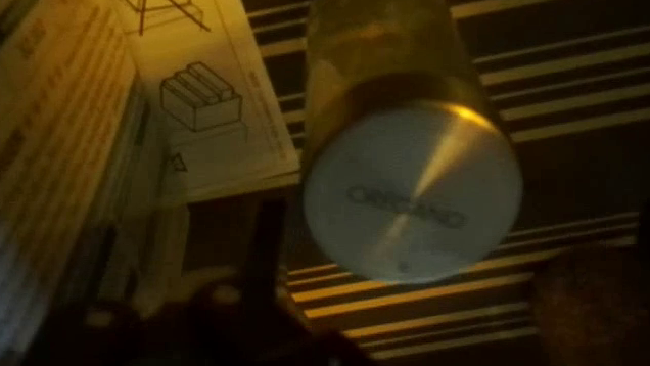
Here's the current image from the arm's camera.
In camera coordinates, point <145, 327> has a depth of 4.6 inches.
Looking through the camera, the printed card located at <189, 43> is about 8.8 inches away.
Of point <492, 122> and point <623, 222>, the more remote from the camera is point <623, 222>.
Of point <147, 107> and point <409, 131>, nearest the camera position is point <409, 131>.
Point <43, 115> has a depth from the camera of 6.0 inches.
